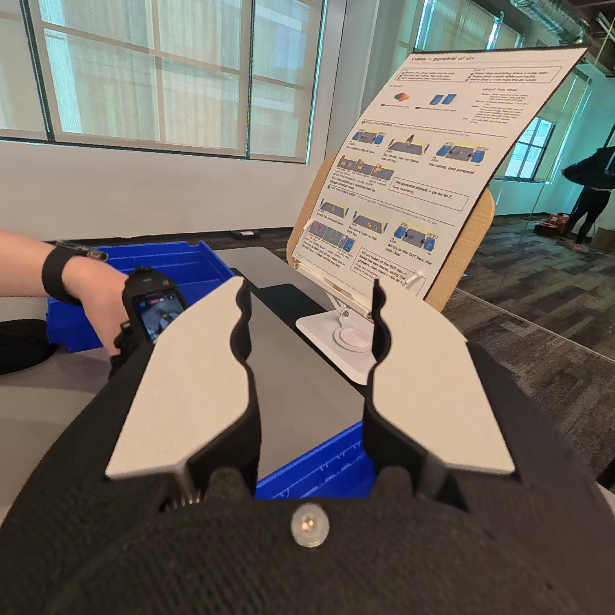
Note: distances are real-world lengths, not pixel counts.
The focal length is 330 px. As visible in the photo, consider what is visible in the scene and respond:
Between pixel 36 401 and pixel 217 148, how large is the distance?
306.6cm

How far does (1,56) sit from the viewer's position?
204.3cm

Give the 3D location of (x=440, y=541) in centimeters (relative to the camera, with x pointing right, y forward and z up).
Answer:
(2.0, 4.9, -3.4)

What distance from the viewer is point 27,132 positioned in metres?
2.27

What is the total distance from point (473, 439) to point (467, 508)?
14 mm

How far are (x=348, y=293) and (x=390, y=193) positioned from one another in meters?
0.17

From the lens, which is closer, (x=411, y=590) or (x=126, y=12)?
(x=411, y=590)

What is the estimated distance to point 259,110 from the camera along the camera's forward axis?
10.125 ft

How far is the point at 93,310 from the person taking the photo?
0.33 m

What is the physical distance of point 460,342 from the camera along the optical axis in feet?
0.30

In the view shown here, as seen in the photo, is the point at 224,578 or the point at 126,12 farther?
the point at 126,12

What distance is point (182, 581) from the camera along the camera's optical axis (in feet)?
0.15

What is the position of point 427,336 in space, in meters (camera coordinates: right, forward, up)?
(0.035, 0.094, -0.008)

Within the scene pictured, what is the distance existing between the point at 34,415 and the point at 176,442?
0.50 metres

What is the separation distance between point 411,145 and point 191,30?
118.08 inches

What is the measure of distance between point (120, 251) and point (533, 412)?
2.485 feet

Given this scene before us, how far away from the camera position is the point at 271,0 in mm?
2723

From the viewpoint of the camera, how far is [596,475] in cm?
133.2

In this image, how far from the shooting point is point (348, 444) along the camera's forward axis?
347mm

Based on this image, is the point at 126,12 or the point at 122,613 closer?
the point at 122,613

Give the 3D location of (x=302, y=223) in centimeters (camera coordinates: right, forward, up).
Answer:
(-0.7, 63.5, 16.5)
